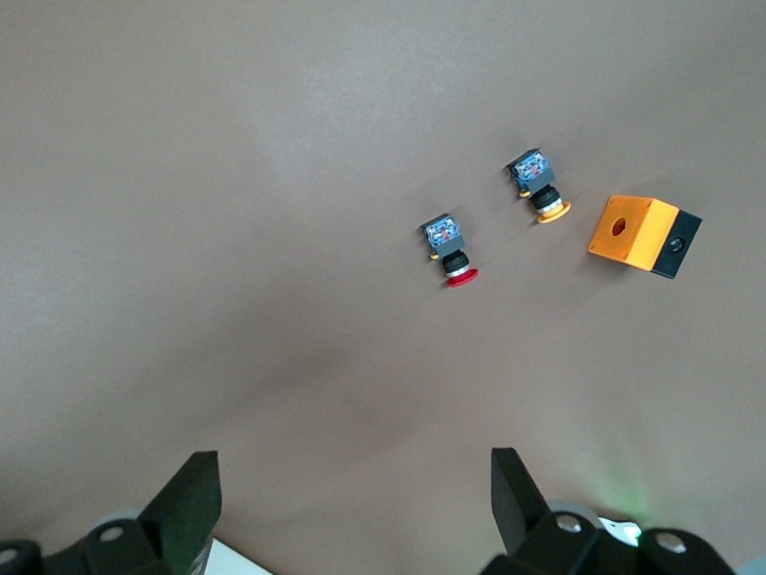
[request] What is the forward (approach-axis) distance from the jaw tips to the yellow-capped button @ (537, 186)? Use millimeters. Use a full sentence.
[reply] Measured along the approach axis, the fingertips are short of the yellow-capped button @ (537, 186) by 356 mm.
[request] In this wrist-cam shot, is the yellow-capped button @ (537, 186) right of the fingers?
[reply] Yes
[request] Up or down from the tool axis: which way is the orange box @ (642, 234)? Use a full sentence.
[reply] To aim directly at the orange box @ (642, 234), the end effector must shift, in its own frame, up.
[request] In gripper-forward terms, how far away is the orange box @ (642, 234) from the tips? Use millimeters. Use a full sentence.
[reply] Counting only the direction the gripper points, the orange box @ (642, 234) is ahead of the jaw tips by 329 mm.
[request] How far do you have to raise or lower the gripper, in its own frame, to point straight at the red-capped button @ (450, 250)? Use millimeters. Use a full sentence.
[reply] The up/down move of the end effector in its own frame that lines it up with the red-capped button @ (450, 250) is 61 mm up.
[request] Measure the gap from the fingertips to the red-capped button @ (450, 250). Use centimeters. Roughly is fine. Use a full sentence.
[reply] Right now, the red-capped button @ (450, 250) is 37 cm from the gripper tips.
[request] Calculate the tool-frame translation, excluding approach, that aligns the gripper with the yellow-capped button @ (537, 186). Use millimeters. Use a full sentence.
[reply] In the tool frame, pointing the fingers straight at the yellow-capped button @ (537, 186) calls for a shift of 180 mm right and 132 mm up.
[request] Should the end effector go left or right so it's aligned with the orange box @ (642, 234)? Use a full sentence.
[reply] Compared with the jaws, the orange box @ (642, 234) is off to the right.
